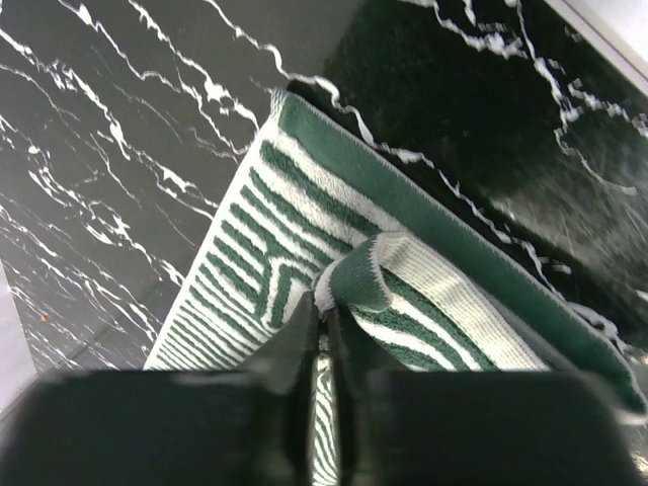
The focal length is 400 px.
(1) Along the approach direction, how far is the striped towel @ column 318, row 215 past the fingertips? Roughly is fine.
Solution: 0.04 m
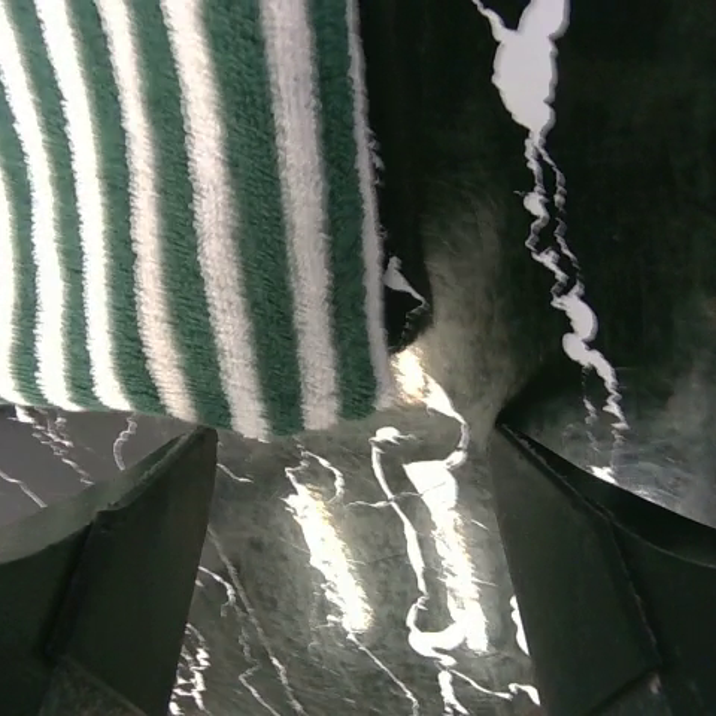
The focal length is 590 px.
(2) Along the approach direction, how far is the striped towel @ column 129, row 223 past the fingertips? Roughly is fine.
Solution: 0.02 m
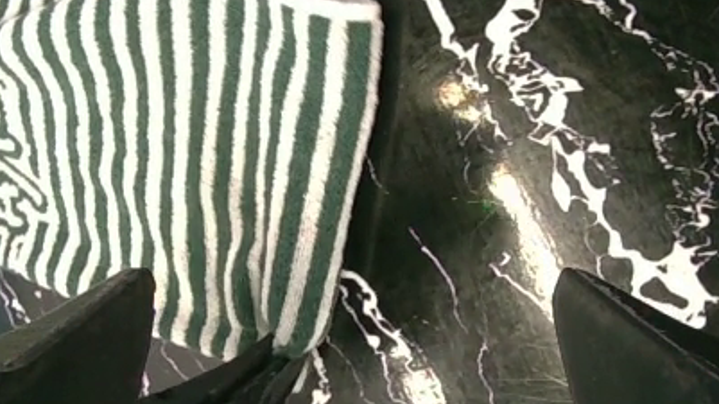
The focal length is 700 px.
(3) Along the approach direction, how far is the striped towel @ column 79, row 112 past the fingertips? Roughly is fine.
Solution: 0.18 m
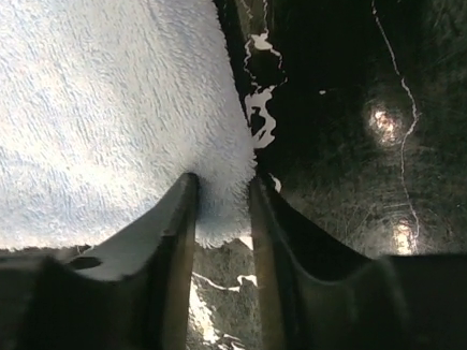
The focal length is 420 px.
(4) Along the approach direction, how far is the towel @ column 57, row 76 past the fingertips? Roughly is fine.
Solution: 0.02 m
